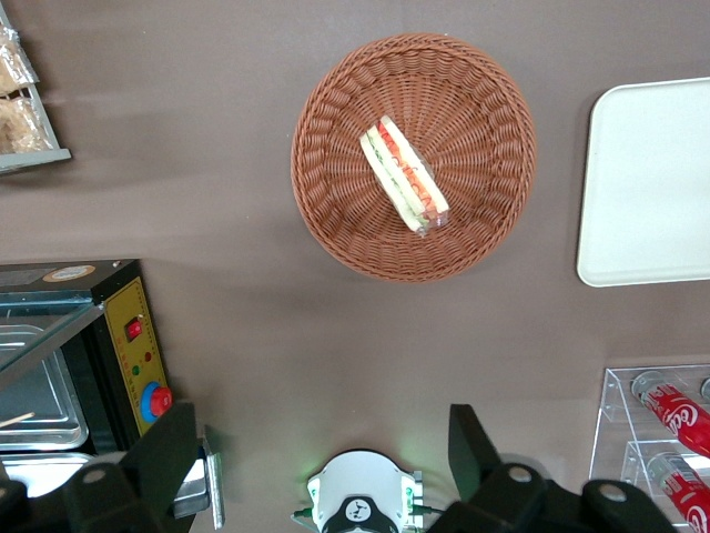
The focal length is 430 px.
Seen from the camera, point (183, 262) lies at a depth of 0.63 metres.
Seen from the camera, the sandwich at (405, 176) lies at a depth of 0.48 metres.
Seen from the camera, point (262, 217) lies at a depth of 0.60 metres.
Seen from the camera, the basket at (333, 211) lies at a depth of 0.57 metres.
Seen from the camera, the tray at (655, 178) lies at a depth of 0.56 metres.
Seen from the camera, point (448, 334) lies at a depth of 0.66 metres.
